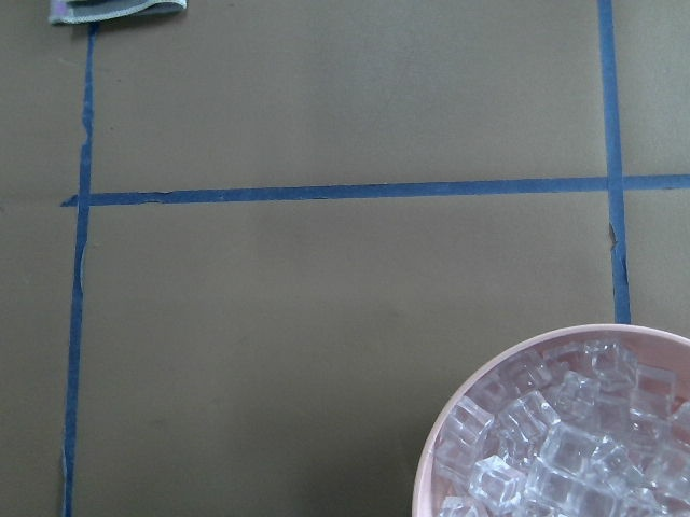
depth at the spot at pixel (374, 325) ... 0.365 metres
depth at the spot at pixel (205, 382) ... 0.375 metres
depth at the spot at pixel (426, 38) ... 0.382 metres
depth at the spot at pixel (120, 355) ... 0.384 metres
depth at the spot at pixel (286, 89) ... 0.391 metres
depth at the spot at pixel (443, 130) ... 0.374 metres
